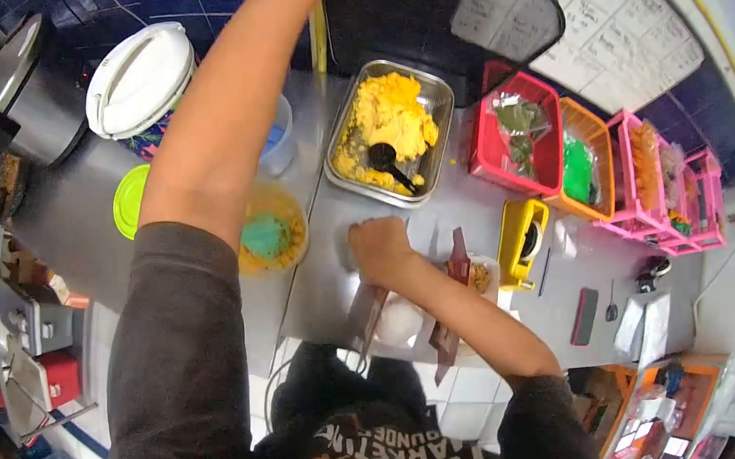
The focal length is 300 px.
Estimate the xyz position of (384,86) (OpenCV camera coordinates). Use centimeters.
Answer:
(4.1, -30.1, 58.0)

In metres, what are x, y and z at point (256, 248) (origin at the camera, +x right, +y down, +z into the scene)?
(-0.198, 0.036, 0.508)

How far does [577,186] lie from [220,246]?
2.576 ft

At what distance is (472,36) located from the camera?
1.630 ft

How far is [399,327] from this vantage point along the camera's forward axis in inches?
20.68

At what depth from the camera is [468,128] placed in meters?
0.649

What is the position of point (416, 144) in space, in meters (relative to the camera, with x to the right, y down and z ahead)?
(0.102, -0.173, 0.591)

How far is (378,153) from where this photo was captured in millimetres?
575

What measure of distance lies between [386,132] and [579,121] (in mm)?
558

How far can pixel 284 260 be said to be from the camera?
1.851ft

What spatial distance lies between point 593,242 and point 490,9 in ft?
2.082

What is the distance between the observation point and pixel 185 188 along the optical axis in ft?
0.518

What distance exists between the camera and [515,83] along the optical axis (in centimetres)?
61.9

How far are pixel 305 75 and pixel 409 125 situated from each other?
34.0 cm

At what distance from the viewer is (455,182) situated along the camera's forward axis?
0.643 m

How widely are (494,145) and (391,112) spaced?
0.269 m

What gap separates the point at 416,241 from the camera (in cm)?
62.0
